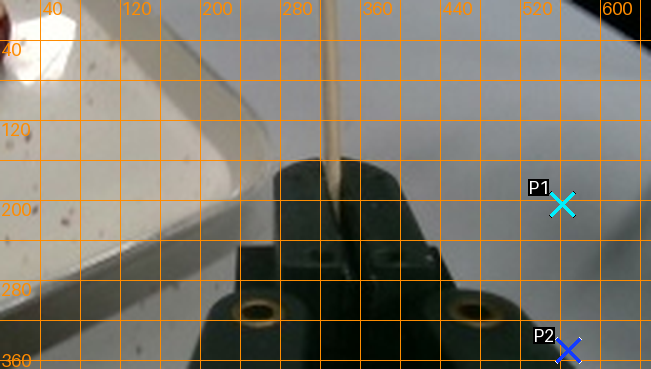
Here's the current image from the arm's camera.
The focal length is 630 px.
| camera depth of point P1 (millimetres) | 267 |
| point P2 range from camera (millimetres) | 210 |
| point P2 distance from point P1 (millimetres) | 75 |
